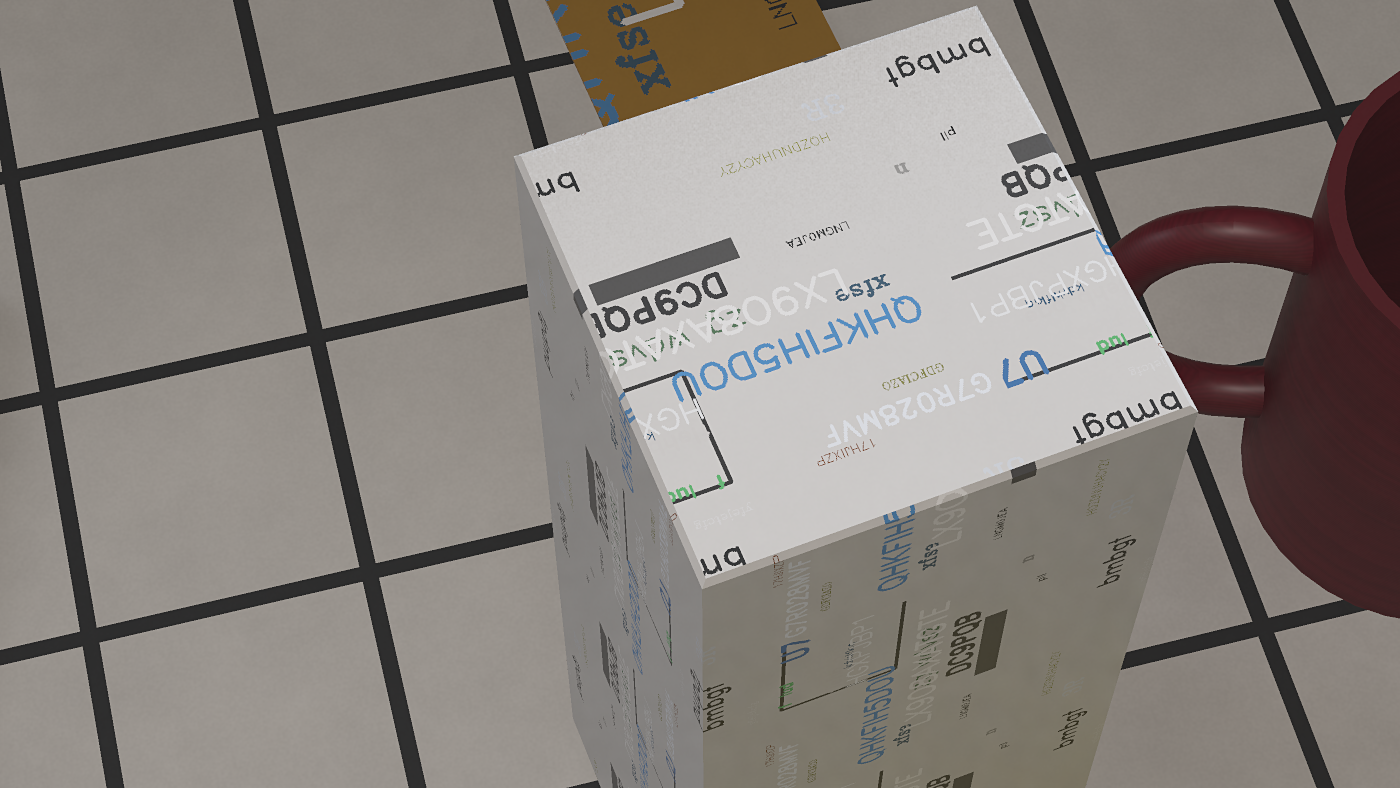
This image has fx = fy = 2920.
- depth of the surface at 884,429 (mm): 362
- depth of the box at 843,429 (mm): 362
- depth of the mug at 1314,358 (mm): 515
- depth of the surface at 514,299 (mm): 593
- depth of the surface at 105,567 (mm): 564
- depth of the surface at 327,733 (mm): 547
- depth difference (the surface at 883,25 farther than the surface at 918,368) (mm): 260
